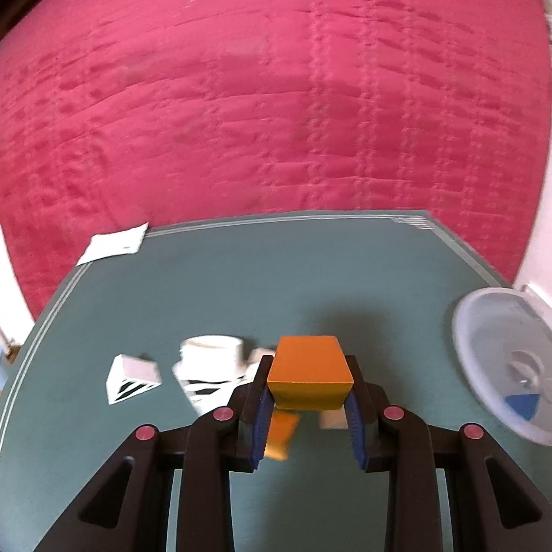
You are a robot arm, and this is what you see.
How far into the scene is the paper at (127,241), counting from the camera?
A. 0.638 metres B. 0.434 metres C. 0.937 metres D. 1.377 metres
B. 0.434 metres
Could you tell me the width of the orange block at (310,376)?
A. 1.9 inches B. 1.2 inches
B. 1.2 inches
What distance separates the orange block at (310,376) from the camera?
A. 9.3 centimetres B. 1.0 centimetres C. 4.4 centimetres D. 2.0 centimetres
A. 9.3 centimetres
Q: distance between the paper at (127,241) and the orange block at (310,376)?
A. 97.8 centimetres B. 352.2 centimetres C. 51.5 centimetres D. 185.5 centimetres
C. 51.5 centimetres
